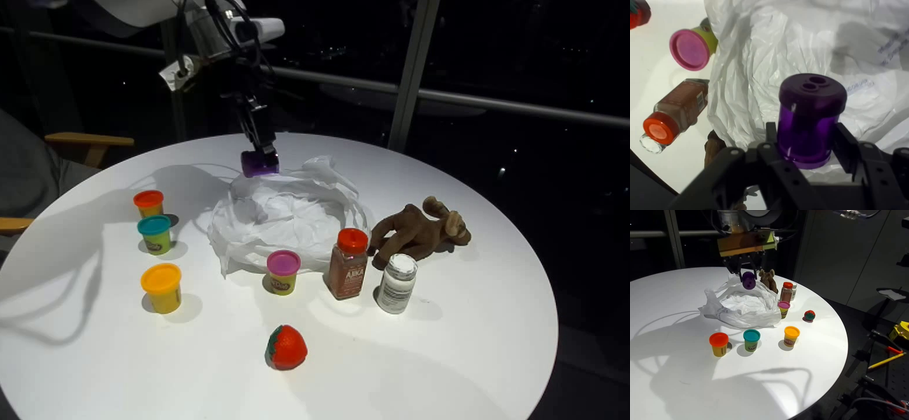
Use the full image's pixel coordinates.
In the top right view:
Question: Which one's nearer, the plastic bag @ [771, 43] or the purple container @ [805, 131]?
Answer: The purple container is nearer the lens.

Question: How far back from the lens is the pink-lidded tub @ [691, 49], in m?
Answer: The depth is 0.261 meters.

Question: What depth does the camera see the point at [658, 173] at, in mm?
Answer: I'd estimate 557 millimeters.

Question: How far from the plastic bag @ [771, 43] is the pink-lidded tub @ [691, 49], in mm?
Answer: I get 99 millimeters.

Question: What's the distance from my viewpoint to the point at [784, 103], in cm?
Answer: Roughly 13.8 centimeters from the viewpoint.

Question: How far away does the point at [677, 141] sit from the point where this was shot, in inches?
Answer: Around 18.1 inches.

